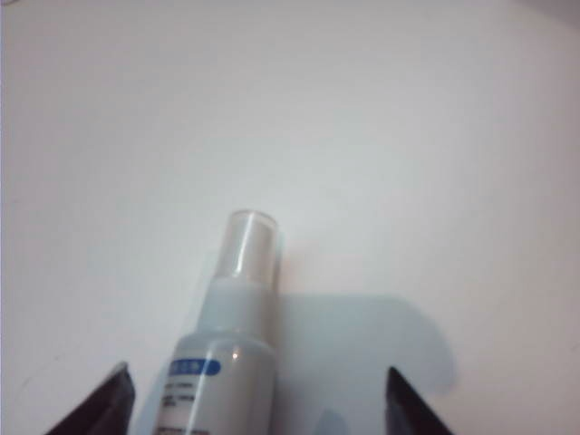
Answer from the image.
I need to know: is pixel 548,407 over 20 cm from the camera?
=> No.
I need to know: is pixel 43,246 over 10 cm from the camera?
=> Yes.
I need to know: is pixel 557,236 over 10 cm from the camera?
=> Yes.
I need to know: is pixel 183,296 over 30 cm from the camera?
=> No.
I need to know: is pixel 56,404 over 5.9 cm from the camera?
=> Yes.
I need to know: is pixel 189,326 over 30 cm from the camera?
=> No.
